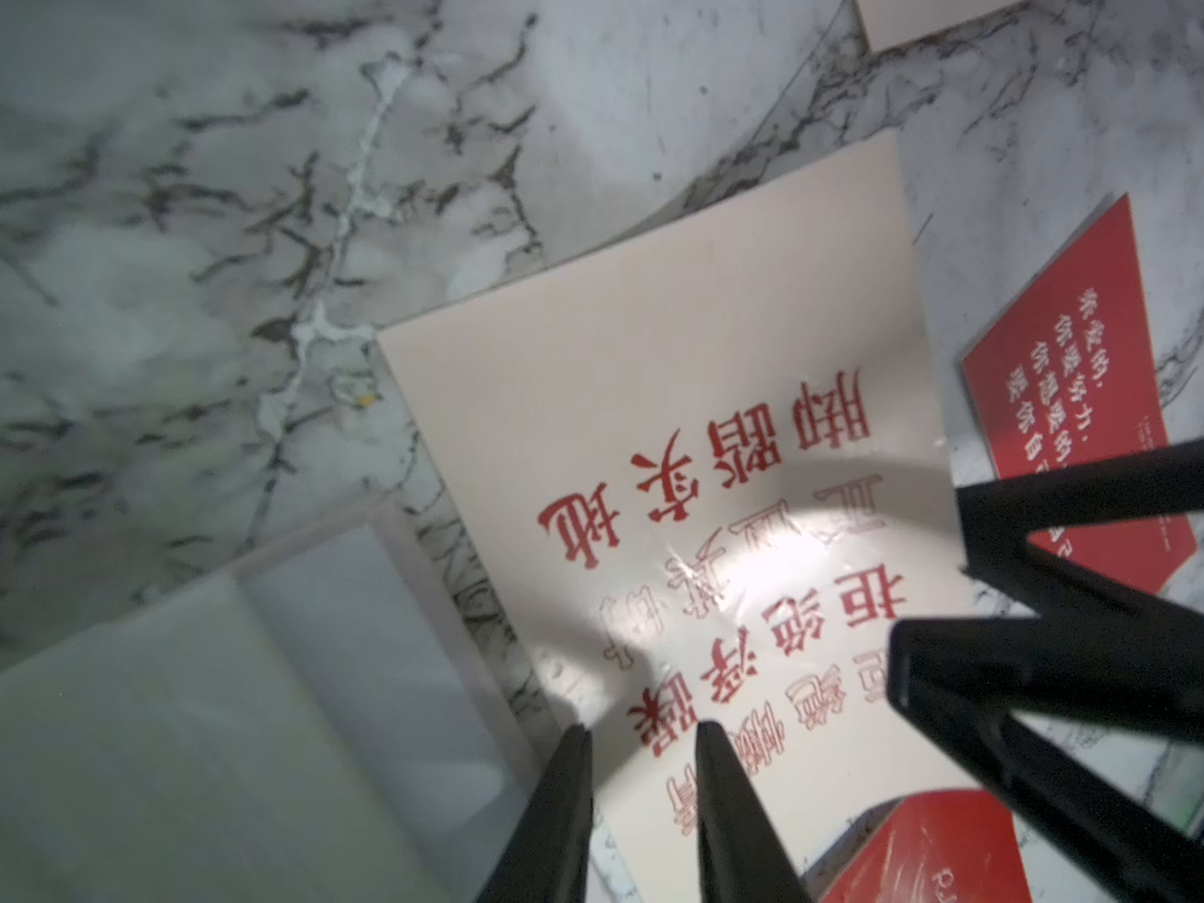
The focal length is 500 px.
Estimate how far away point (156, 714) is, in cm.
6.1
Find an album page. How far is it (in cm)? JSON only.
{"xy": [130, 704], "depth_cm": 6.0}
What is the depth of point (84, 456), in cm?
6.0
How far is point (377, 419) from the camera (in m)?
0.073
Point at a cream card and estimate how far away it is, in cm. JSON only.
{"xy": [677, 392], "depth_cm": 9.1}
